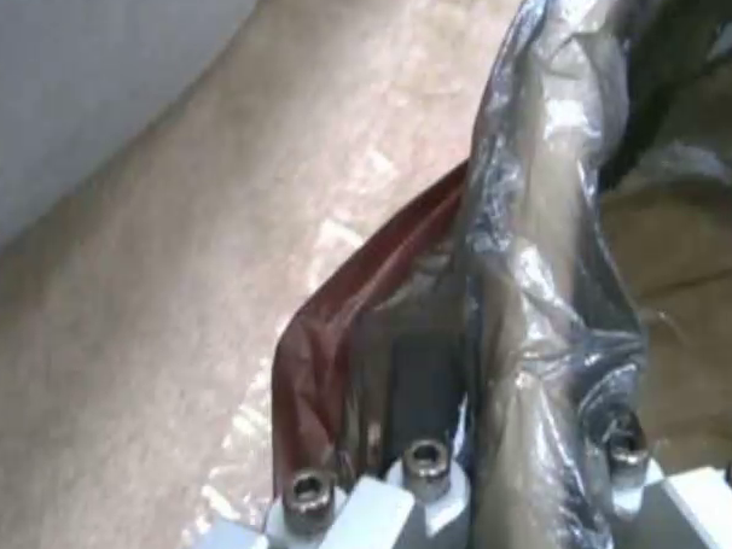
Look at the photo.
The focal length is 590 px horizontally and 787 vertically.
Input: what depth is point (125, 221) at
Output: Around 40.6 cm
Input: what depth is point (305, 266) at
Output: Around 44.7 cm
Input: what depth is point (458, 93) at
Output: Around 59.5 cm
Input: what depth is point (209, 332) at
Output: Around 39.7 cm
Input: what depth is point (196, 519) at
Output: Around 34.7 cm
